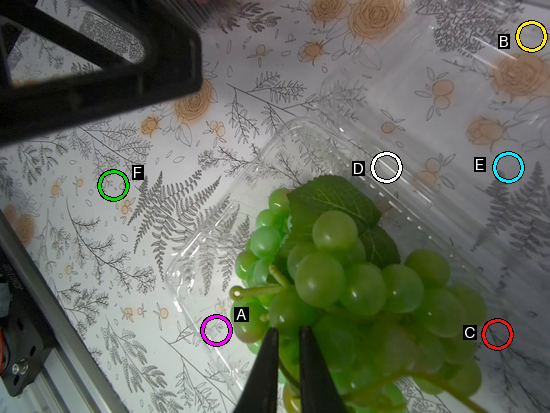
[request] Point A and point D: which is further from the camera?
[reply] point A
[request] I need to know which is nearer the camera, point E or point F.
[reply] point E
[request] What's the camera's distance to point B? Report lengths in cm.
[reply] 14.1
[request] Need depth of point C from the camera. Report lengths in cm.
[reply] 12.8
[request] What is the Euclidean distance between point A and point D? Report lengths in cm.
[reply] 17.6
